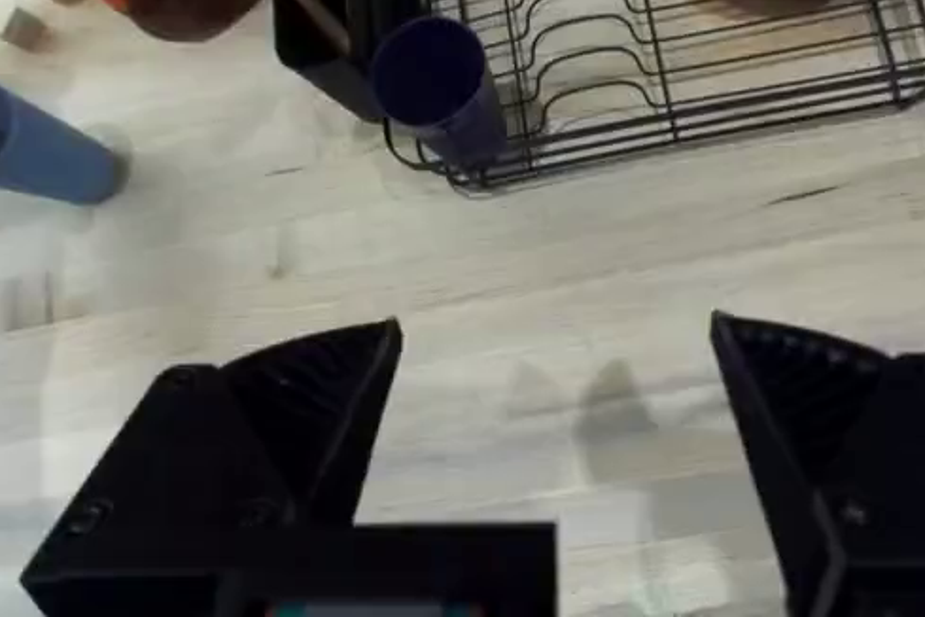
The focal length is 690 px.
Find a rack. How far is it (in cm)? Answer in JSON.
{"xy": [653, 59], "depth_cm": 54.0}
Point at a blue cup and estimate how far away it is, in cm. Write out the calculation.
Pixel: (42, 159)
Edge pixels: (23, 191), (41, 109)
Apparent span = √((41 − 23)² + (191 − 109)²) = 84 px
Real span ≈ 6.3 cm
Distance = focal length × real span / apparent span = 690 × 6.3 / 84 = 51.8 cm
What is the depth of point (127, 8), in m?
0.35
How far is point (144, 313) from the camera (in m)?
0.56
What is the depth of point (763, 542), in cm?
45.6
